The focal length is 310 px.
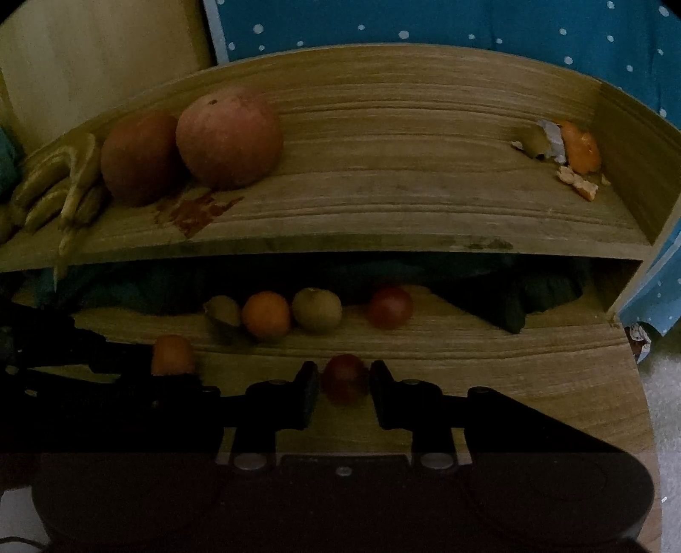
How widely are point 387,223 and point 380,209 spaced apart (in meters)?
0.011

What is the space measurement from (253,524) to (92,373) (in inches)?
9.03

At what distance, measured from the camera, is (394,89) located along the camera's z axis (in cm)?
17.7

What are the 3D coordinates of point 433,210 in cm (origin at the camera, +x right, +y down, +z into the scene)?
(4.5, -4.1, 15.0)

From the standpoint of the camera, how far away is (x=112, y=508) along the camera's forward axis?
3.3cm

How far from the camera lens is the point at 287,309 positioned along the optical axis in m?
0.183

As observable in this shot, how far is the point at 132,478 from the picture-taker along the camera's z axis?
0.043m

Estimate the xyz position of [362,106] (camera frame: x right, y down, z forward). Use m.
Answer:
(0.013, -0.126, 0.188)

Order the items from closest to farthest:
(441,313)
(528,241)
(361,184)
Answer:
(528,241) → (361,184) → (441,313)

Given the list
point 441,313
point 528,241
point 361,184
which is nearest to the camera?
point 528,241

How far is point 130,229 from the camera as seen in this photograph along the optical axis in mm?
173

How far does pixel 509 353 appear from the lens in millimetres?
167

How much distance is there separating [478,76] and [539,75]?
0.153 feet

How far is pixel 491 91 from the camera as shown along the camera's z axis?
0.546ft

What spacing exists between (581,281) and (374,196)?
0.145 metres

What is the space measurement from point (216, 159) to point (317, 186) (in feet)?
0.195

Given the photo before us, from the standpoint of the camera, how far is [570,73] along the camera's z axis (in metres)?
0.139

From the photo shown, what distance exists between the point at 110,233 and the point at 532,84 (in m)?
0.310

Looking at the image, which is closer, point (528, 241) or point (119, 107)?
point (528, 241)

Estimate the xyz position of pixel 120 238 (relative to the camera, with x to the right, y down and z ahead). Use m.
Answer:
(-0.147, -0.036, 0.170)

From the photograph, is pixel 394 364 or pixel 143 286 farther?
pixel 143 286

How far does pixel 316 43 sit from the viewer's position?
164 mm

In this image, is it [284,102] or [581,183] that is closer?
[581,183]
